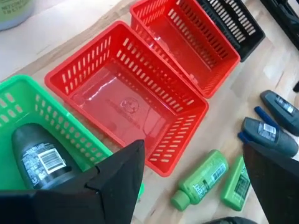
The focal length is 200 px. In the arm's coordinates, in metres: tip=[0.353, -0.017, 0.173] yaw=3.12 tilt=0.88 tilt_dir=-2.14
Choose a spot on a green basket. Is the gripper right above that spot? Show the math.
Green basket: at (13, 118)
Where the gripper would land: (111, 171)
Offset right in the image ≈ -0.104 m
Offset up in the image ≈ 0.044 m
Image right, in the arm's axes = (cos(yaw), sin(yaw)) = (cos(3.12), sin(3.12)) = (-1.000, 0.022)
Image up, in the arm's axes = (-sin(yaw), cos(yaw)) = (-0.022, -1.000)
Move = offset right · image right + offset up · image up = -0.104 · (-1.000, 0.022) + 0.044 · (-0.022, -1.000) = (0.103, -0.046) m
Target = tip + move = (0.353, -0.017) + (0.103, -0.046) = (0.456, -0.063) m
Length of the move = √(0.103² + (-0.046)²) = 0.113 m
Lined up (within 0.02 m)? 0.113 ≥ 0.02, so no
